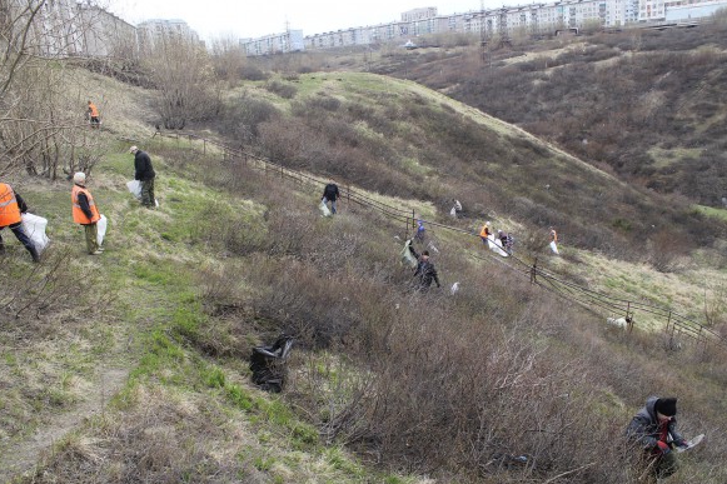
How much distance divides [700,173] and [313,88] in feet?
103

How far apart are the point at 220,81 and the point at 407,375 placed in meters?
28.8

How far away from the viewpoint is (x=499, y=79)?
6080 centimetres

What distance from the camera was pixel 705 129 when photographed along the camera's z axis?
46.1 metres

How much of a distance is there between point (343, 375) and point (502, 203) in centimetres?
2308

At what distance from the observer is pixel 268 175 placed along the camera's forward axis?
19.4 m

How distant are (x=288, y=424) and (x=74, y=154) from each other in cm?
1097

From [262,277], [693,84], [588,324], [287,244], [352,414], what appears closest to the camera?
[352,414]

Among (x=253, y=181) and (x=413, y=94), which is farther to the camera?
(x=413, y=94)

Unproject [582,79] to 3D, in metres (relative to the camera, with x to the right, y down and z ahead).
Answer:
(24.93, -18.53, 57.50)

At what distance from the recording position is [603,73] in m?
57.6

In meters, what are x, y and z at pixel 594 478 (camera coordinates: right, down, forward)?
(2.52, 2.57, 5.45)

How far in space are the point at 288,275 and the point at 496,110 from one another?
5055 cm

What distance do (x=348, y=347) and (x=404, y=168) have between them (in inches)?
883

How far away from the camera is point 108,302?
736 centimetres

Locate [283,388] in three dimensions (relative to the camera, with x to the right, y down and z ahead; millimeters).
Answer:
(-1043, 1906, 6573)

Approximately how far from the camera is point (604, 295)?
59.1 feet

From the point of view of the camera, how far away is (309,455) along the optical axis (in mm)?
5424

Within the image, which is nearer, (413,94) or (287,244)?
(287,244)

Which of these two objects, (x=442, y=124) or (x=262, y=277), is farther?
(x=442, y=124)

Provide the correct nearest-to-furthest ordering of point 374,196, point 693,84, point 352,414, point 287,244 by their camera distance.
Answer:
point 352,414 < point 287,244 < point 374,196 < point 693,84

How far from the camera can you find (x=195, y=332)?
285 inches

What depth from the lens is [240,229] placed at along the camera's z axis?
39.3 ft
